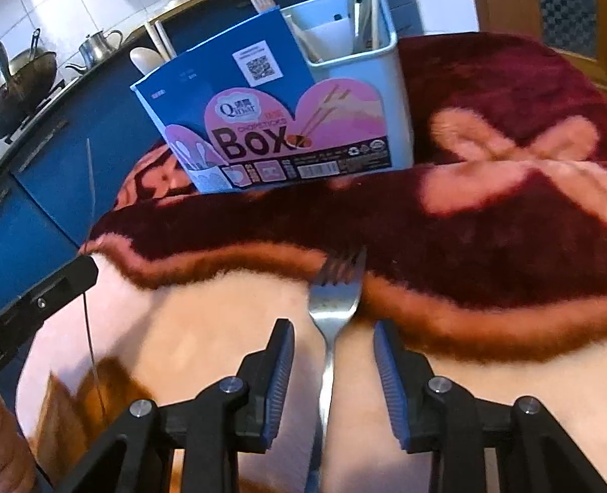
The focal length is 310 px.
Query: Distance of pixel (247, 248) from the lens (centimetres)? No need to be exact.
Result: About 18 centimetres
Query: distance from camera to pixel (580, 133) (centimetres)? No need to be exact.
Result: About 15 centimetres
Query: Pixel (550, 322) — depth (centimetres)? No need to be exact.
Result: About 9 centimetres
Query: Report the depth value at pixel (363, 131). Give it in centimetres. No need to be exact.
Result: About 17 centimetres
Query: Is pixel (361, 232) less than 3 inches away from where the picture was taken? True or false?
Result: False
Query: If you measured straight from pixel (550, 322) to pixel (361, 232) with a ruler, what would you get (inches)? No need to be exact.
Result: About 4 inches
